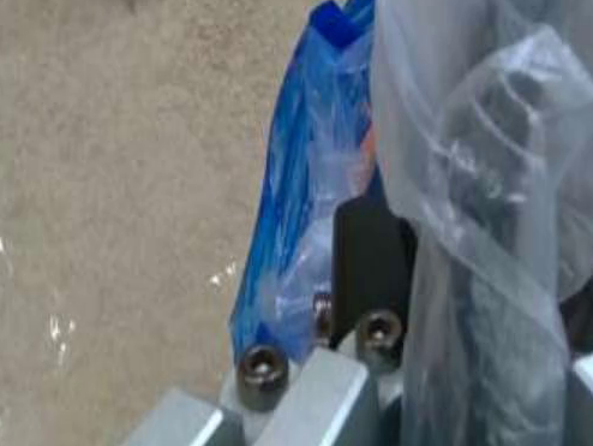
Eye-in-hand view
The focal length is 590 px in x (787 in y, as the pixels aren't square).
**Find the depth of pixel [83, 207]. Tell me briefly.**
The z-distance from the camera to pixel [83, 207] is 46.4 cm.

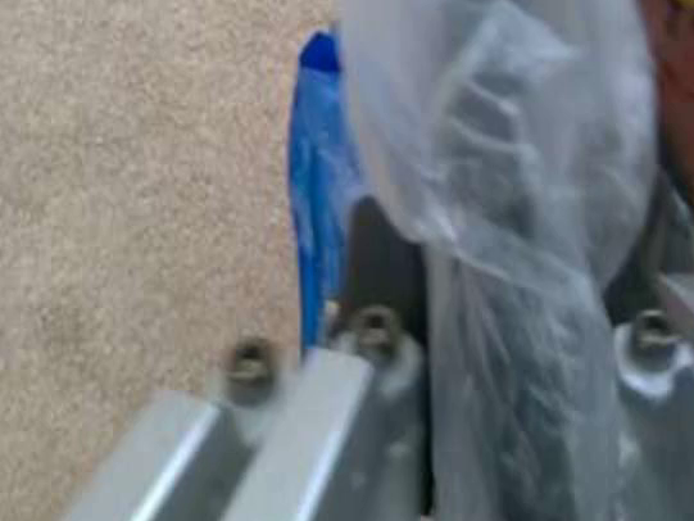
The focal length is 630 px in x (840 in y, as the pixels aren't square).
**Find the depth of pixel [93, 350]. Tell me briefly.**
The z-distance from the camera to pixel [93, 350] is 29.1 cm.

